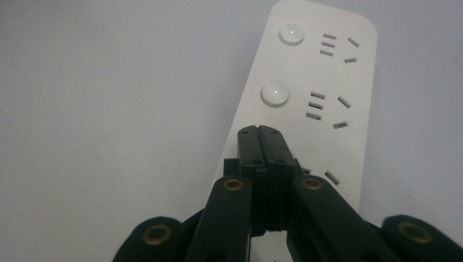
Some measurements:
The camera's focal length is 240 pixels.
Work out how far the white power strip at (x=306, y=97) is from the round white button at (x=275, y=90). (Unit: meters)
0.017
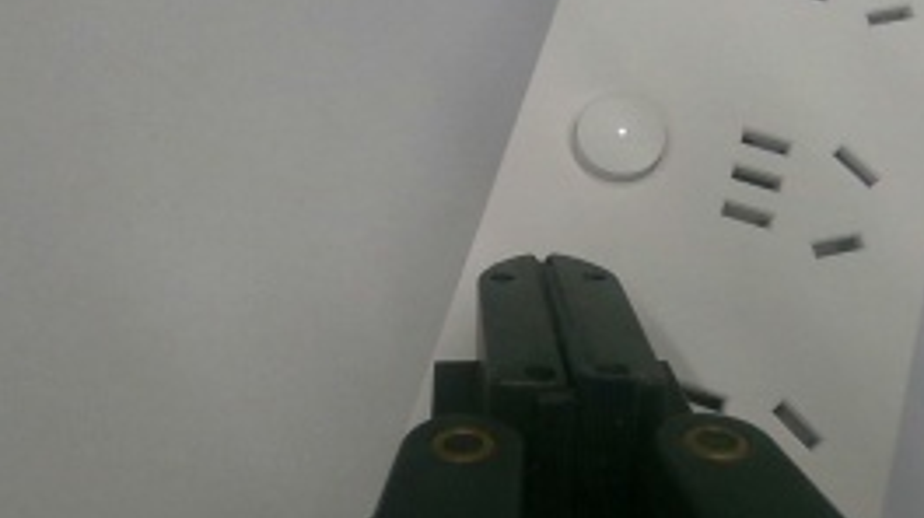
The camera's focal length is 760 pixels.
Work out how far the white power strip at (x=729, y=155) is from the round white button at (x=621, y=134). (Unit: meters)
0.017
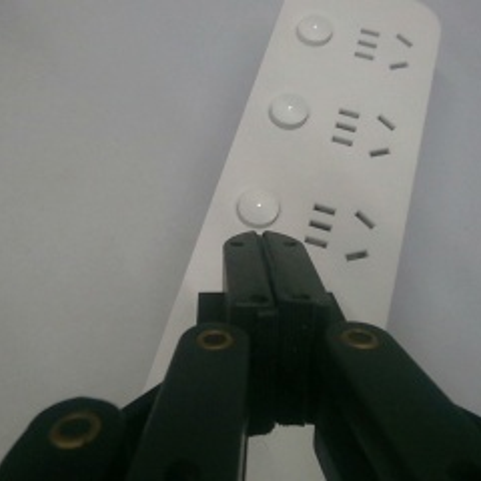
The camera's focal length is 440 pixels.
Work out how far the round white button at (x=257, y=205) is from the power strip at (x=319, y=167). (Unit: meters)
0.028
